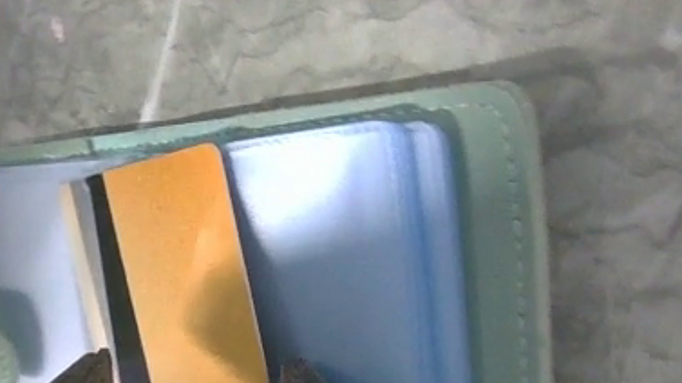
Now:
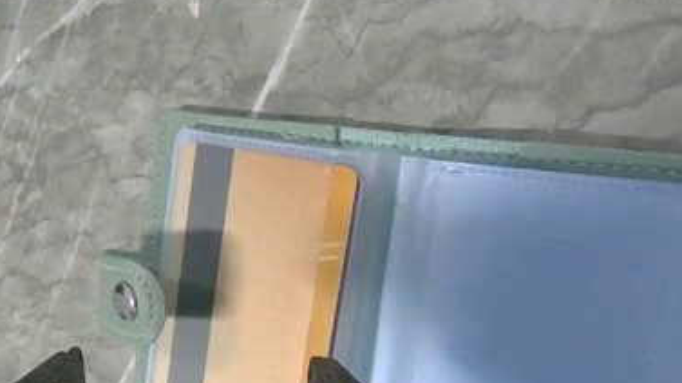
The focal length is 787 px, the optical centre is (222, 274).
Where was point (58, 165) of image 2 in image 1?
out of view
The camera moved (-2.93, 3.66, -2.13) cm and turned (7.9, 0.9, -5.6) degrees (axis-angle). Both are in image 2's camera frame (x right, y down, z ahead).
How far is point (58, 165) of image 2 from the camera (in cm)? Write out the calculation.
Match in image 1: out of view, so can't triangulate
Depth by eye ≈ 25.3 cm
